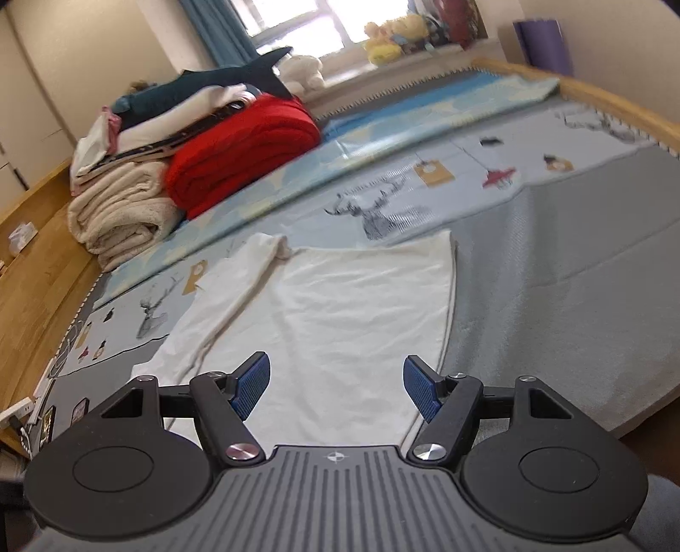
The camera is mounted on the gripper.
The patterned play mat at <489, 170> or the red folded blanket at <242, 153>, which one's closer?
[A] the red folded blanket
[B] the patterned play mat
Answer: [B]
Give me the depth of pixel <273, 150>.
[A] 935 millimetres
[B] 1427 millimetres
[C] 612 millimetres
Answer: [A]
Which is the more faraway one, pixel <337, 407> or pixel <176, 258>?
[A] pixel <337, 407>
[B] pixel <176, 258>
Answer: [B]
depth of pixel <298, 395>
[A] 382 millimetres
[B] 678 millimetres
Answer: [A]
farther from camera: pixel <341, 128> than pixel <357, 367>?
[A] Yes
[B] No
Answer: [A]
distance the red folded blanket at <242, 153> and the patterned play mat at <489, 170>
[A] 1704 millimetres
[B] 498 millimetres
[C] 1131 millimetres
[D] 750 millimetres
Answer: [D]
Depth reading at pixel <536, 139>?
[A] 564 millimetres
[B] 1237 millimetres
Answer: [A]
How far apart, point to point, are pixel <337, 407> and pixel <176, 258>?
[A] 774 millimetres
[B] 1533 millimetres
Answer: [A]
